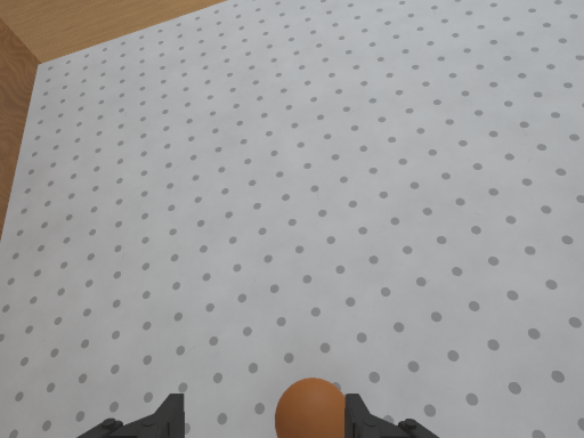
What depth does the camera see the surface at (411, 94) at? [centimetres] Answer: Roughly 45.3cm
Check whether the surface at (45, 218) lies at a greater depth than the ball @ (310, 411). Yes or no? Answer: Yes
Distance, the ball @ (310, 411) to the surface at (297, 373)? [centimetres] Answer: Roughly 6.8cm
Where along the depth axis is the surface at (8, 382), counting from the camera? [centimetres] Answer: Roughly 37.4cm
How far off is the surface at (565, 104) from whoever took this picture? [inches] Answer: Roughly 15.9in
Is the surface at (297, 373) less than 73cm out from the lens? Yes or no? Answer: Yes
